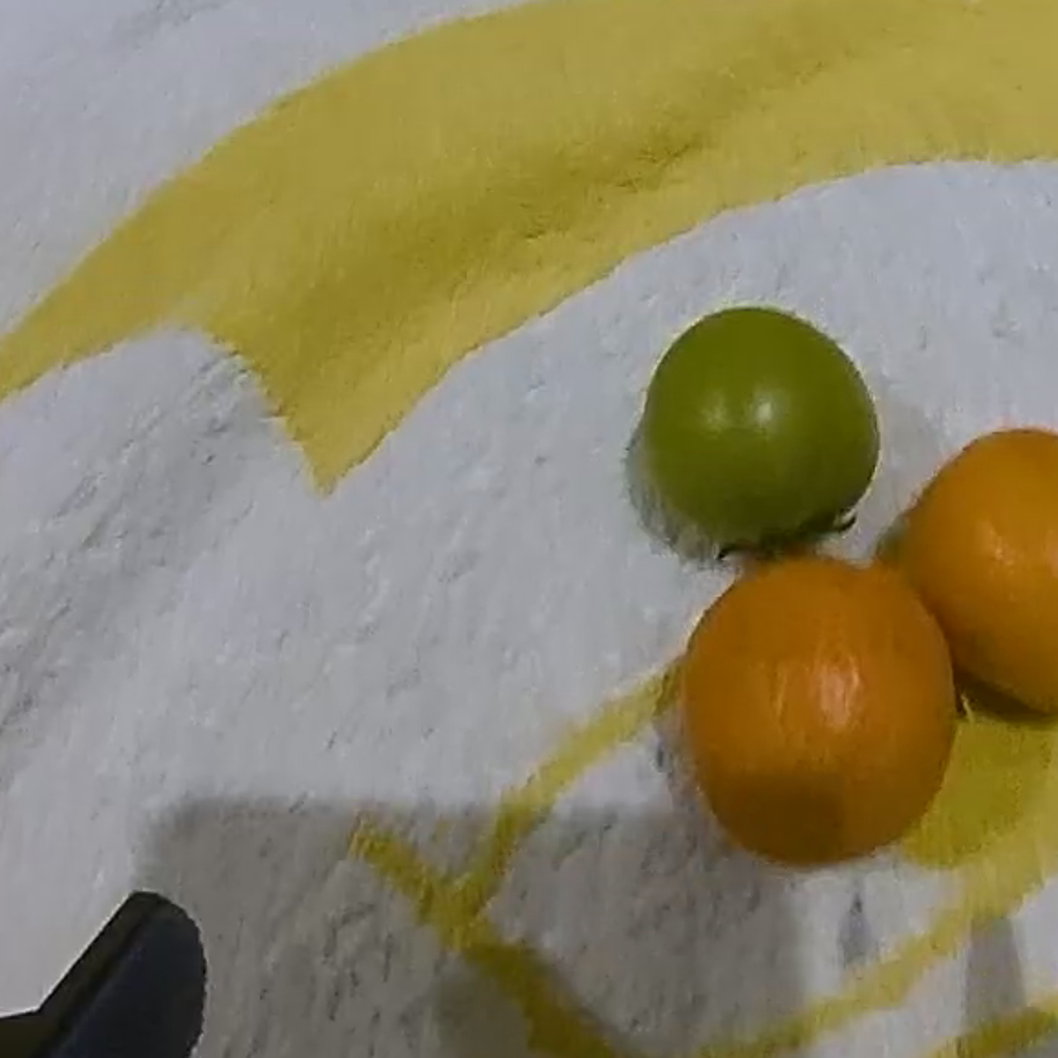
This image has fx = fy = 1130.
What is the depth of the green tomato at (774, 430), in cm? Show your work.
Actual size ≈ 3.4 cm
Edge pixels: (637, 430), (879, 430)
Size in the image = 879 − 637 = 242 px
Distance from the camera = focal length × actual size ÷ size in the image = 1130 × 3.4 ÷ 242 = 15.9 cm
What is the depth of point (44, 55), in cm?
22.2
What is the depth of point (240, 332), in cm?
18.0
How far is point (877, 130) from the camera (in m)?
0.204
